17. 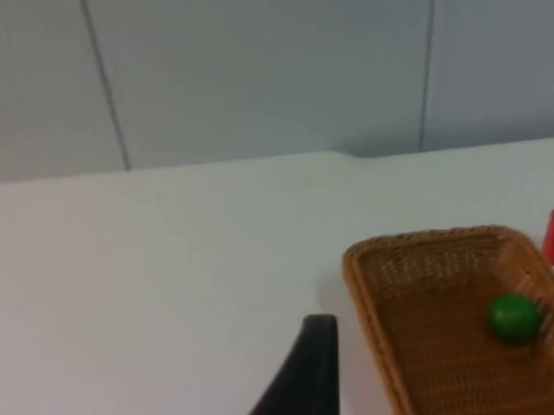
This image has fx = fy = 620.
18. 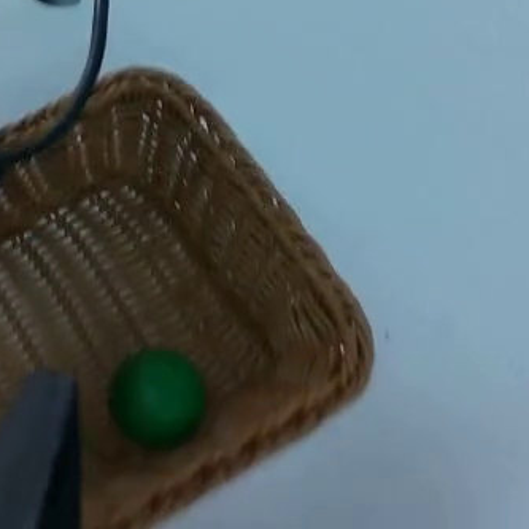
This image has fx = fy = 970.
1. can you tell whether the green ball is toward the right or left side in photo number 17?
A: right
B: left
A
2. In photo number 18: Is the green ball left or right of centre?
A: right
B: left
B
